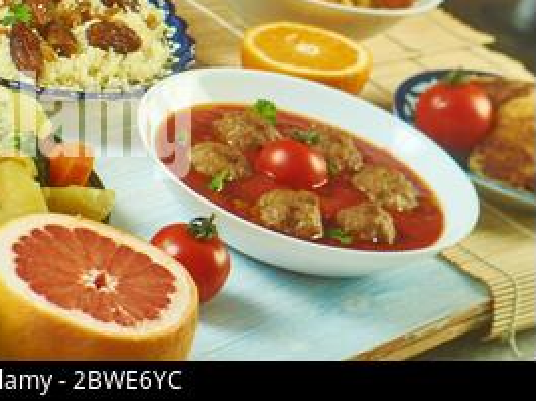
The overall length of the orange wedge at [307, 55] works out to 7.9 cm.
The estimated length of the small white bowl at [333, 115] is 19.8 cm.
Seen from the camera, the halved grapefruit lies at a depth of 94.0 cm.
